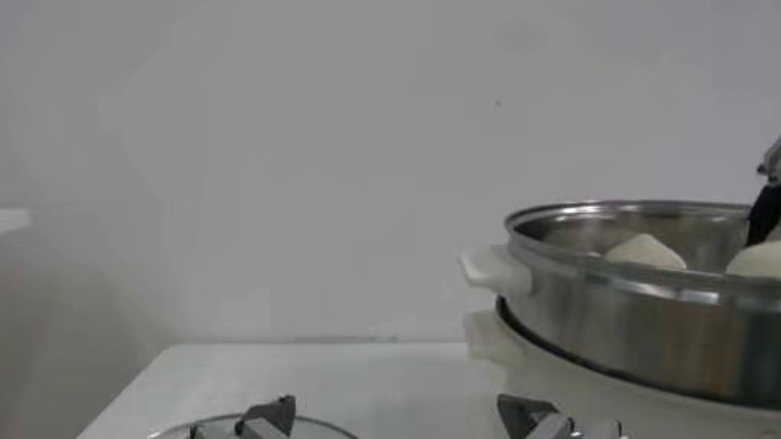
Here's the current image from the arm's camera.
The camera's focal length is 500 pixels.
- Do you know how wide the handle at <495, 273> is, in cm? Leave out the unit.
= 4.1
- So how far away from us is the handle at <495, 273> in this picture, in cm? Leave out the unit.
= 36.0
